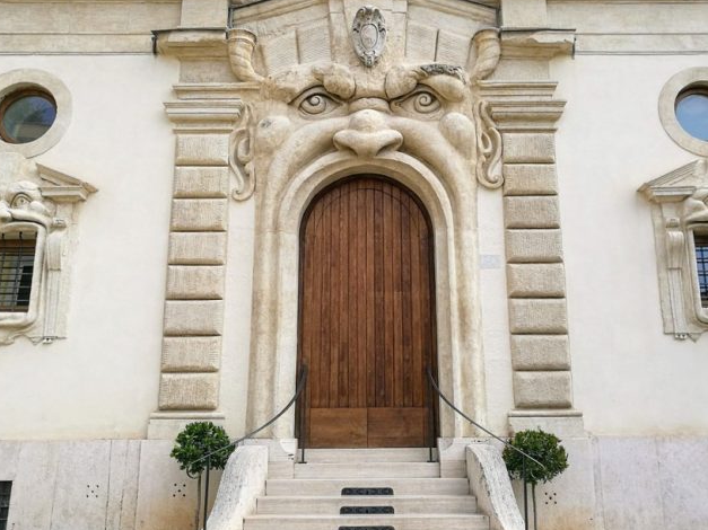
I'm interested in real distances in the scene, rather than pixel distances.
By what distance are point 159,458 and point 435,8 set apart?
261 inches

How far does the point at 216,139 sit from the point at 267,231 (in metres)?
1.42

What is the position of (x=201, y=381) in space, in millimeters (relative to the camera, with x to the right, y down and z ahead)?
(-1783, 1370, 8760)

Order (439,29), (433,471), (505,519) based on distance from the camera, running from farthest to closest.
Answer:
(439,29)
(433,471)
(505,519)

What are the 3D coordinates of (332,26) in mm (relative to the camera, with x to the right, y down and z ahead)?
(-279, -3132, 9720)

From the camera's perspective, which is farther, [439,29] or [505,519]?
[439,29]

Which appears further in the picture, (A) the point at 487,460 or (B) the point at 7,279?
(B) the point at 7,279

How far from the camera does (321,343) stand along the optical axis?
918 centimetres

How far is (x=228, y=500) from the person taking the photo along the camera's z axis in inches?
280

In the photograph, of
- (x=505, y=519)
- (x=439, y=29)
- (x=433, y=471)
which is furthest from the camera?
(x=439, y=29)

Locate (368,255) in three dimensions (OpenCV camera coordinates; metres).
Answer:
(0.19, -0.12, 9.42)

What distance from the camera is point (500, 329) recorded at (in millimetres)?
8870

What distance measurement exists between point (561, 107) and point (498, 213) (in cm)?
163

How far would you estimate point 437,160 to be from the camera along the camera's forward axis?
9266 millimetres

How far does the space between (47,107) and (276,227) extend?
139 inches

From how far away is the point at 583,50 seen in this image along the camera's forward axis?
9.72 metres

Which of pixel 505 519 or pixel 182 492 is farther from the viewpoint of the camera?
pixel 182 492

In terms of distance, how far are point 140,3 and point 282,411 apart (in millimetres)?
5806

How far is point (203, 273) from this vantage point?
29.8ft

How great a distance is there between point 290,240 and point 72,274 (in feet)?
8.81

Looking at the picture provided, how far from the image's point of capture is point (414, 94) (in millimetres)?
9534

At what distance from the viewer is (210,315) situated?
895 cm

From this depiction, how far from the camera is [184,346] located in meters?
8.87
